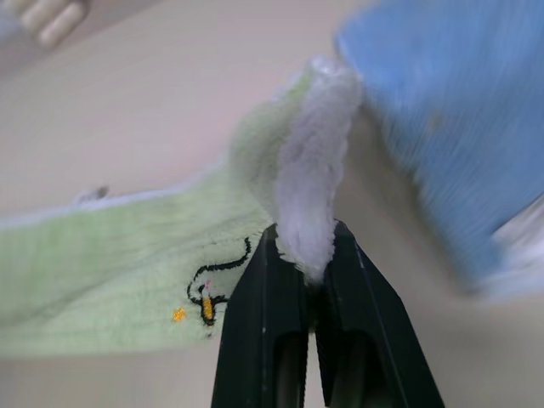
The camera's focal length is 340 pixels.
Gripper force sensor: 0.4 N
[request] For this photo, is the point at [442, 214] or the point at [395, 314] closer to the camera?
[reply] point at [395, 314]
[request] Can you tell how far the point at [373, 340] is from the camera? Report lengths in meters. Leave out the unit.
[reply] 0.060
[request] What's the depth of the light blue terry towel at [450, 111] in this frame? Report lengths in meters. Leave out the unit.
[reply] 0.149
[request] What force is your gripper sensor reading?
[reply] My gripper force sensor reads 0.4 N.
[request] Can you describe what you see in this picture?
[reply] A dark gripper is pinching the edge of a light green cloth with a stitched design, with a blue cloth lying nearby on a pale surface.
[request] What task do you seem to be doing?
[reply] Picking up or folding a cloth
